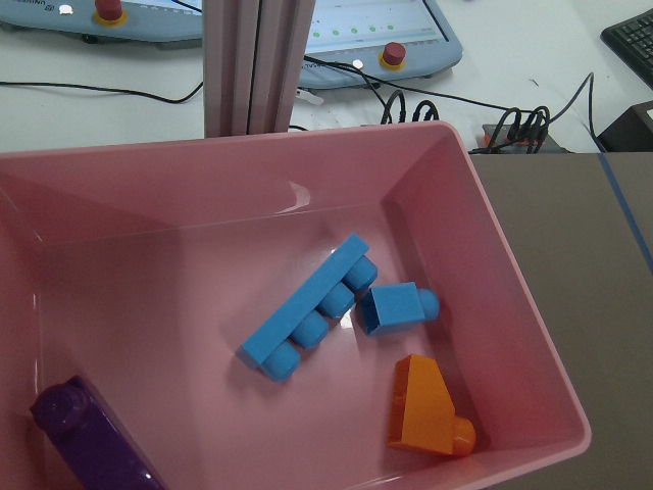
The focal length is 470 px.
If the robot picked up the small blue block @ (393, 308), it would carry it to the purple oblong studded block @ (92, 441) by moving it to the left in the frame.
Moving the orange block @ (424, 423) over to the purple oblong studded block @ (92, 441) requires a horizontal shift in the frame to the left.
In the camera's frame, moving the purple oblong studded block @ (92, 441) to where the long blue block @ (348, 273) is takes 15.2 cm right, 9.1 cm up and 10.2 cm forward.
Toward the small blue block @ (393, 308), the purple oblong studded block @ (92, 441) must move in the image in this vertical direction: up.
